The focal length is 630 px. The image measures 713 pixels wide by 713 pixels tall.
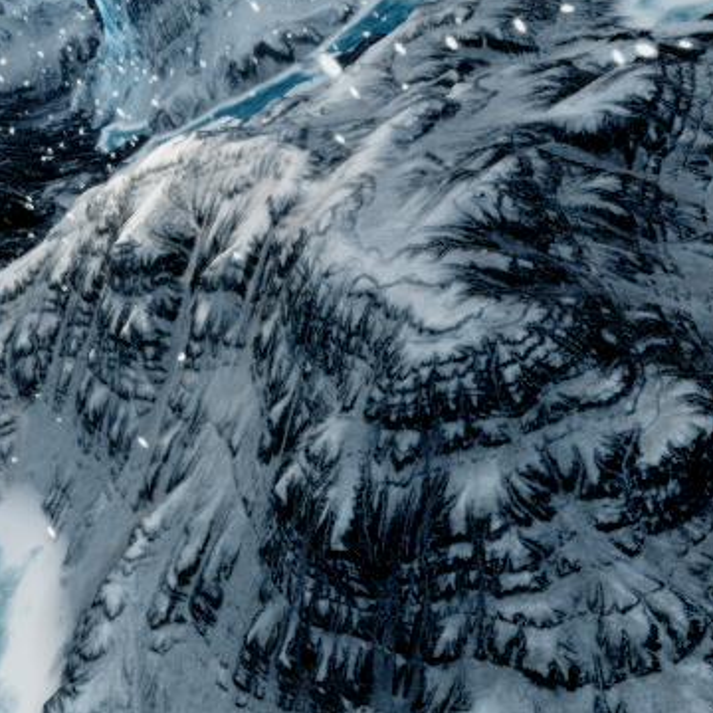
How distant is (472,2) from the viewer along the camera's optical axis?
7.85 metres

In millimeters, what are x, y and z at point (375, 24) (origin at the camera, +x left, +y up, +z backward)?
(-264, 5959, -12281)

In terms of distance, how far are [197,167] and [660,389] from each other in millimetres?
4971

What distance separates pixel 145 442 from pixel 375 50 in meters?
5.62

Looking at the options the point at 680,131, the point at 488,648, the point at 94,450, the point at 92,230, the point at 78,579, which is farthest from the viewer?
the point at 92,230

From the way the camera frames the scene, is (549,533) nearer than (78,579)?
Yes

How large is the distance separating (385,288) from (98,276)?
463 cm

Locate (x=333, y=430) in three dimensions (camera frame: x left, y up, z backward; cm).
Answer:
(13, -40, -327)

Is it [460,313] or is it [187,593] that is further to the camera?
[187,593]

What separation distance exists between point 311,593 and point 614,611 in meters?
1.42

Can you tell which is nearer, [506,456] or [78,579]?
[506,456]

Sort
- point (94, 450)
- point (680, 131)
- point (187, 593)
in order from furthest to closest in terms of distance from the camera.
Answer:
point (94, 450) > point (680, 131) > point (187, 593)

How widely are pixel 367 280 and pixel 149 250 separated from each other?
3098mm

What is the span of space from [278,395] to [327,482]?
97cm

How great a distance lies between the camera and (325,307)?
3.68 meters

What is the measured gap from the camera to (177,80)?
1417 centimetres

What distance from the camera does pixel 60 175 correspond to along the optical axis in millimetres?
12880

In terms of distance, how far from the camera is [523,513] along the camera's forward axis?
263 cm

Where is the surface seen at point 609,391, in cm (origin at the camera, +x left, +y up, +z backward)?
(-102, -16, -271)

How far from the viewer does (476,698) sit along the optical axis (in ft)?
8.33

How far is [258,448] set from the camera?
3.99 m

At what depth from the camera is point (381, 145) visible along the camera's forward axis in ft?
15.8

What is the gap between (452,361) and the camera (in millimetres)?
2886
